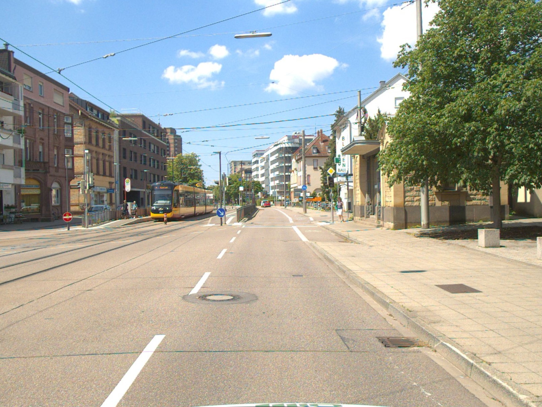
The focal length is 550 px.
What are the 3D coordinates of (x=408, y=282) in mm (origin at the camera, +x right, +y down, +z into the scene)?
(2455, 1349, 9819)

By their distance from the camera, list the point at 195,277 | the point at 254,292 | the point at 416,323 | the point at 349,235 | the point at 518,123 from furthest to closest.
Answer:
the point at 349,235
the point at 518,123
the point at 195,277
the point at 254,292
the point at 416,323

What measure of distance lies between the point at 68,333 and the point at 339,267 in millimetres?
7581

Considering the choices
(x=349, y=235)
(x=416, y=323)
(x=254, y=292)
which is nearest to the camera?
(x=416, y=323)

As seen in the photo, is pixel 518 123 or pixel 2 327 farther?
pixel 518 123

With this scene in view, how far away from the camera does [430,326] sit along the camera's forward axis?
6498 mm

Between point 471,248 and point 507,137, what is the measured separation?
4.15m

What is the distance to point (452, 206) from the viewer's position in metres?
26.2

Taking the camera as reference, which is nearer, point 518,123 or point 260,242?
point 518,123

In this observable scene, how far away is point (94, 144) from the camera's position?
7368 cm

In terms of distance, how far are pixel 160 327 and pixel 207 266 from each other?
6491 mm

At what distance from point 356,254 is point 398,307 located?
26.0ft

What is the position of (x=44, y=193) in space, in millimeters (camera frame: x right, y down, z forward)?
(-21868, -959, 52863)

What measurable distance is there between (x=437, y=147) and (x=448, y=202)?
689cm

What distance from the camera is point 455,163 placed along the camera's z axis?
19.7m

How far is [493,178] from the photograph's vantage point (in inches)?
717

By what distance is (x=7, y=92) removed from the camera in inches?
1883

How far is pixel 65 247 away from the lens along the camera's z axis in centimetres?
2145

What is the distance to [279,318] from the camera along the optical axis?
7423mm

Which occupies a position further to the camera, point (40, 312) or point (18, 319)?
point (40, 312)

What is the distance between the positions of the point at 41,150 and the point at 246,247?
4454cm

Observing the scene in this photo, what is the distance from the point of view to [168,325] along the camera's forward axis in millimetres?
7219

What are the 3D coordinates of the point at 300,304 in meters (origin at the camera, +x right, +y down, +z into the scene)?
(0.46, 1.47, 8.42)
